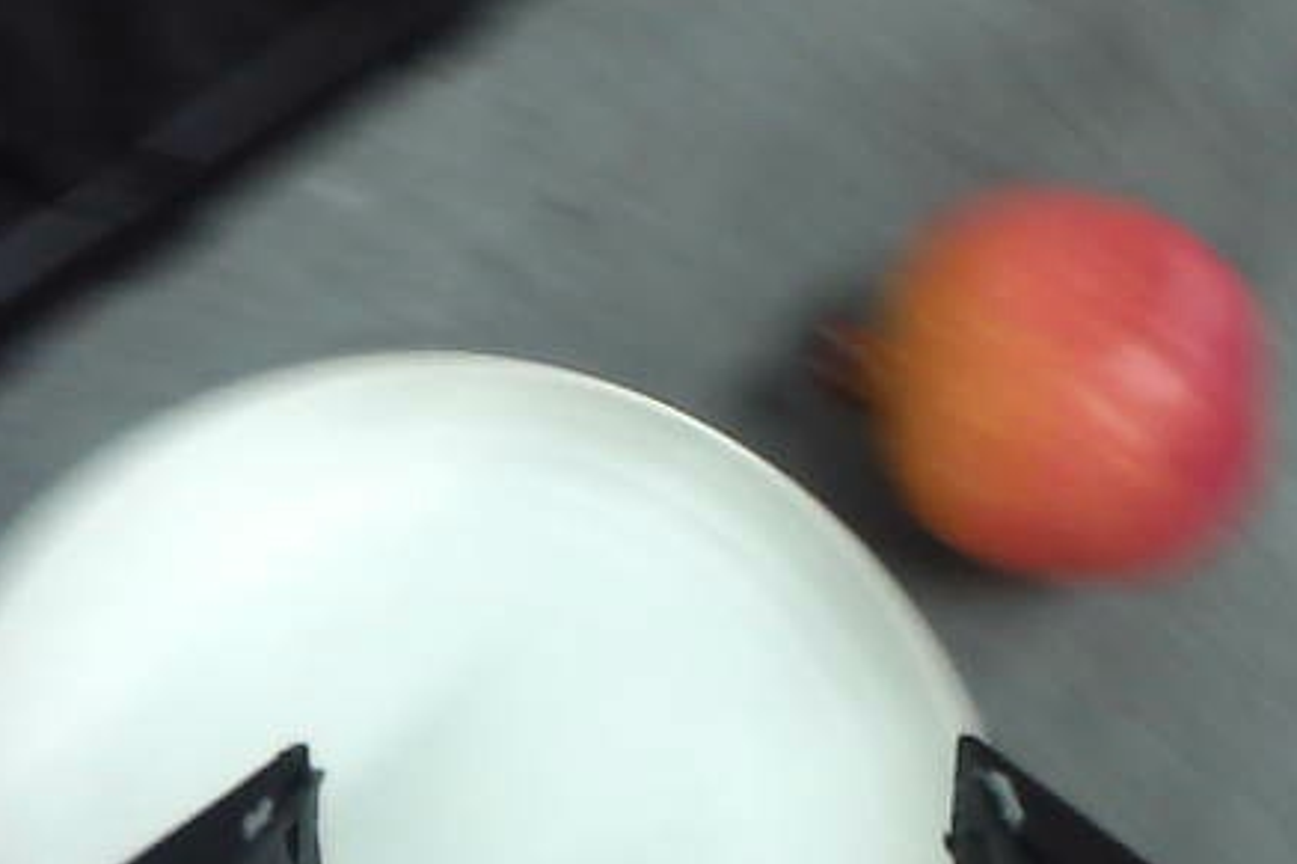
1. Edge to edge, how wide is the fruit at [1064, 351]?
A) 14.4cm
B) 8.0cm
B
